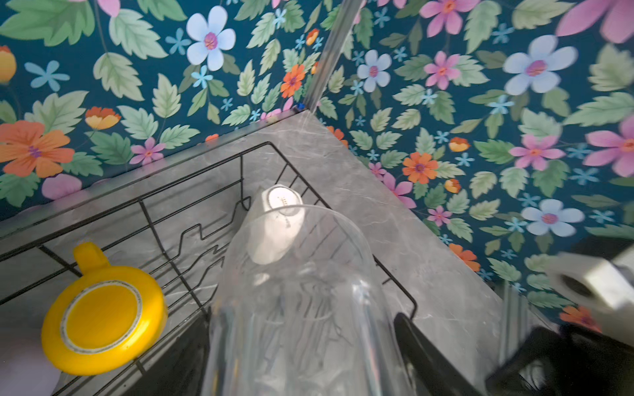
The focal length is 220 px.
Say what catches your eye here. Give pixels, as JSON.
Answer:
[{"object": "clear glass", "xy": [298, 291]}]

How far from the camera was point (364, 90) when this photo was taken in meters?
0.597

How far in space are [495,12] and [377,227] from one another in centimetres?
42.8

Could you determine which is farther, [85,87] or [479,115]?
[479,115]

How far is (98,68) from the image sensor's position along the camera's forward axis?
27.1 cm

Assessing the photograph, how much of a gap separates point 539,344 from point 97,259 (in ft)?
1.389

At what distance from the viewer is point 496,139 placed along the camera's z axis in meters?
0.475

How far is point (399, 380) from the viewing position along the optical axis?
0.074 m

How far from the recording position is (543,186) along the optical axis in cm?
46.3

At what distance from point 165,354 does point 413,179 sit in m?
0.668

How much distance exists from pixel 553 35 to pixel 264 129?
1.808 feet

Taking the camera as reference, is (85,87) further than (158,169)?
No

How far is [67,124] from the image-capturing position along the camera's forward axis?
11.24 inches

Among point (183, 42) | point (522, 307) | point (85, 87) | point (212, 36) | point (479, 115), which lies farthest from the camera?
point (522, 307)

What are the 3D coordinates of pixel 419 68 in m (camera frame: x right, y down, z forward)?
(0.260, -0.278, 0.499)

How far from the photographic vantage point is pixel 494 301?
54.0 centimetres

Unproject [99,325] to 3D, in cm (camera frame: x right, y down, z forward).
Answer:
(-16.6, 9.5, 17.9)

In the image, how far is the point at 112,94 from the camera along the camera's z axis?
300 mm
